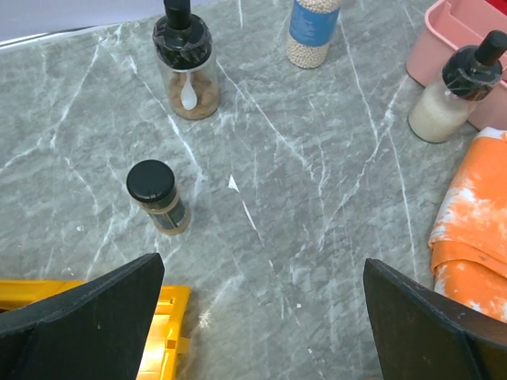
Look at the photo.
Moving straight along its axis, the tool tip reaches the level of the small black-capped jar at pixel x=157, y=194 after 13 centimeters.
In camera coordinates, the white-filled jar at pixel x=457, y=87 has a depth of 39 centimeters.
For the blue-labelled bottle versus the spoon, the item nearer the tool tip is the spoon.
The left-right offset of the small black-capped jar at pixel x=157, y=194 with respect to the end effector is 10 centimeters to the left.
From the hand's current position, the white-filled jar at pixel x=457, y=87 is to the right.
